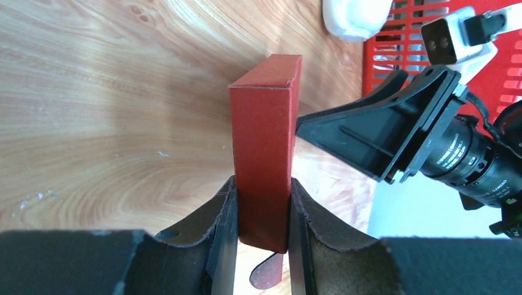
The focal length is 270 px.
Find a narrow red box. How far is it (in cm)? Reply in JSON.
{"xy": [265, 90], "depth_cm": 9.9}
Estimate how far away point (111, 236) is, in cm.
3.3
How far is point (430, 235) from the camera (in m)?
0.685
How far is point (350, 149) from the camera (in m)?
0.222
